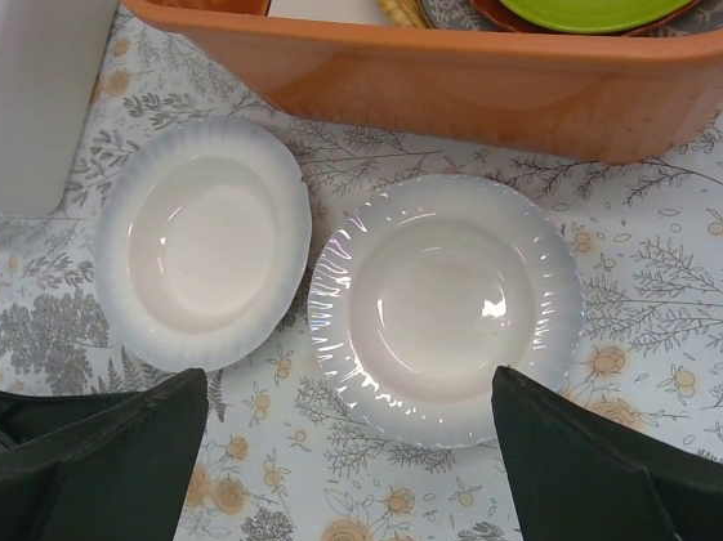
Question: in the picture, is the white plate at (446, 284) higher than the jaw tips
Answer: Yes.

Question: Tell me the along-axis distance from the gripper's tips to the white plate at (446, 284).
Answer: 167 mm.

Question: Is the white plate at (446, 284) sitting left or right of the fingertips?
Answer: Right.

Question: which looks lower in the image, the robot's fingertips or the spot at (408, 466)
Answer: The spot at (408, 466).

